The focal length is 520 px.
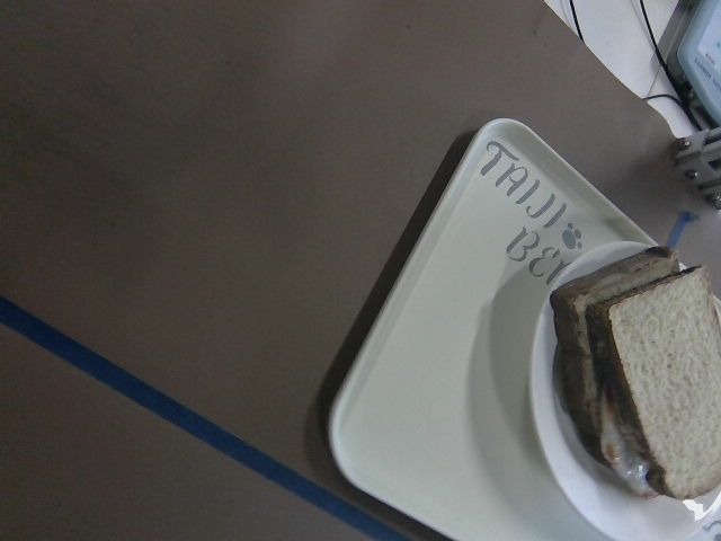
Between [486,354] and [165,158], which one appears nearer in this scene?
[165,158]

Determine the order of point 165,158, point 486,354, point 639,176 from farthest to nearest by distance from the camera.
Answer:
point 639,176
point 486,354
point 165,158

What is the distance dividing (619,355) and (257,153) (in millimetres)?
243

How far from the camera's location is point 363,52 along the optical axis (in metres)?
0.334

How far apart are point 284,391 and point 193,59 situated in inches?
7.44

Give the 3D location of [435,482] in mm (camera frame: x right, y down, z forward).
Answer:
(44, 124, 310)

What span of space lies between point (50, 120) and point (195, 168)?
71 mm

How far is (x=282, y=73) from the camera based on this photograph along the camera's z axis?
0.309 meters

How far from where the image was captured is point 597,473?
1.156ft

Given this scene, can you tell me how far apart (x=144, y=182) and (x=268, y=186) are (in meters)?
0.065

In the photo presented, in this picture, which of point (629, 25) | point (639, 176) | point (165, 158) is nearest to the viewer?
point (165, 158)

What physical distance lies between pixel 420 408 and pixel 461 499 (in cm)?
6.1

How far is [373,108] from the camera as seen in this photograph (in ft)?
1.086

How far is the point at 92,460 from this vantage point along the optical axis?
0.798 ft

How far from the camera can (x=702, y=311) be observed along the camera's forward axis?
1.137 feet

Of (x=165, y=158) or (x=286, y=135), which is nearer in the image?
(x=165, y=158)

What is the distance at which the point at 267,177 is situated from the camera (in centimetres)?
29.7

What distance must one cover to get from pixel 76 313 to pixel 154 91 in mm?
122

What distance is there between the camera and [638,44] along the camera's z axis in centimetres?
60.1

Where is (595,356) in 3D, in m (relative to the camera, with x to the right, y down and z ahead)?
(0.146, 0.052, 0.327)

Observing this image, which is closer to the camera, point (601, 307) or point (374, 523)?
point (374, 523)

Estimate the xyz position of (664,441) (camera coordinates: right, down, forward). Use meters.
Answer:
(0.188, 0.104, 0.324)

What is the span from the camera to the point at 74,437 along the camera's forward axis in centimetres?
24.2
